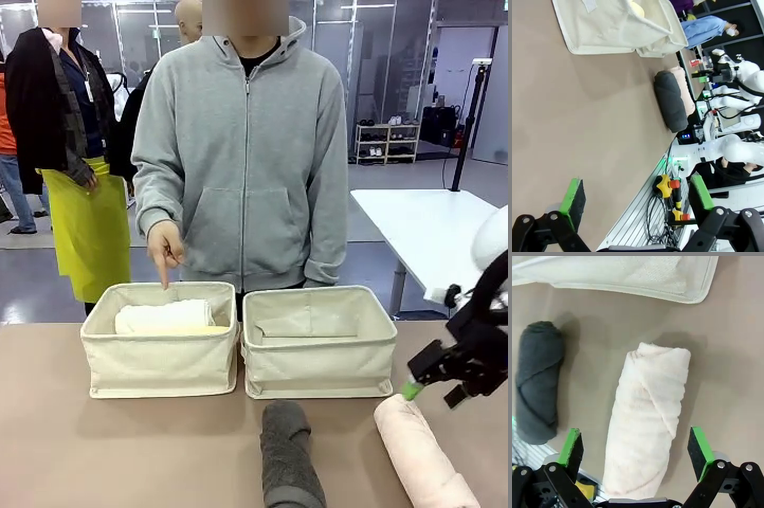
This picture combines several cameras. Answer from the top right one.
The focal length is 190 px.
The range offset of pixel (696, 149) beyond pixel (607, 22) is 71.5 centimeters.
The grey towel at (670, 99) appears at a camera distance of 61.1 centimeters.
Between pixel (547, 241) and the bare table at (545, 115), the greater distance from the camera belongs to the bare table at (545, 115).
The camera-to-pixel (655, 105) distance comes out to 61.1 centimeters.
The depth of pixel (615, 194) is 34.8 centimeters.
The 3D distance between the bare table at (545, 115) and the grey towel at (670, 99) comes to 44.0 centimeters.
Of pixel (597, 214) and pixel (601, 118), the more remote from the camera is pixel (601, 118).
